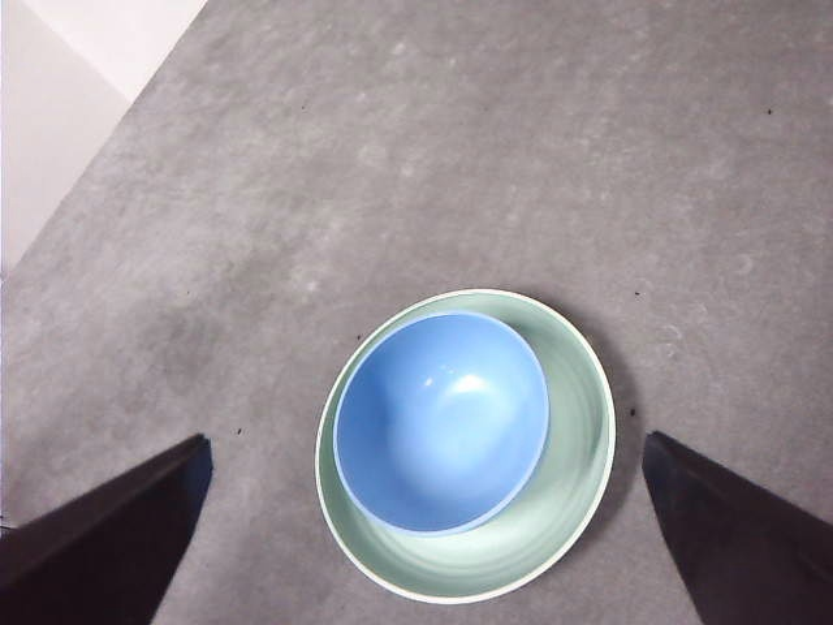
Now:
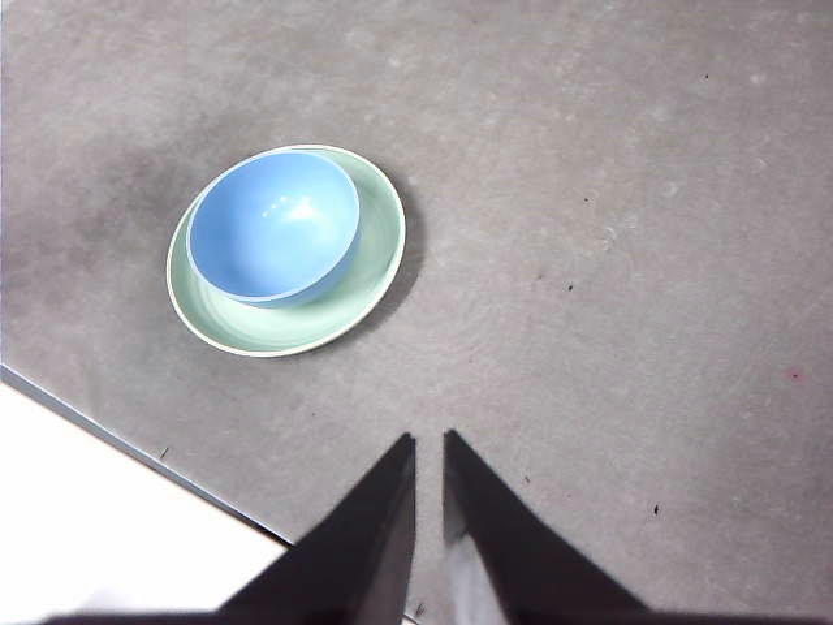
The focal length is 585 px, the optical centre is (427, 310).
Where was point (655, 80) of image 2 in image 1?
[703, 130]
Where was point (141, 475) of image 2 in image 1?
out of view
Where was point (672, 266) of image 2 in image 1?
[764, 368]
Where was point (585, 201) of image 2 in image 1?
[635, 295]
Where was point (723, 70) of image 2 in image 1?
[789, 101]
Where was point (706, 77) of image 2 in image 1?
[768, 113]
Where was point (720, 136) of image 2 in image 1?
[800, 183]
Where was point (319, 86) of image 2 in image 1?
[335, 212]
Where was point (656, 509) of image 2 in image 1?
out of view
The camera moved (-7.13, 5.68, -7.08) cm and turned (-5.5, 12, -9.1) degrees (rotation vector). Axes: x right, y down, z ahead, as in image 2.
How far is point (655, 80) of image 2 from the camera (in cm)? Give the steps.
Match in image 1: (703, 130)
Lens distortion: small
With the camera's turn undone = (703, 130) rotated by (5.5, -12, 9.1) degrees = (598, 118)
Shift in x = 598 - 655 = -57 px
Pixels from centre = 598 - 427 = 171 px
Depth = (focal length * move right - pixels from centre * move ahead) / shift = (585 * (-7.13) - 171 * (-7.08)) / (-57) = (-4171.05 - (-1210.68)) / (-57) = -2960.37 / (-57) = 51.9 cm
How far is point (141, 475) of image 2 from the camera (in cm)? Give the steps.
Match in image 1: out of view, so can't triangulate
Estimated depth: about 43.6 cm
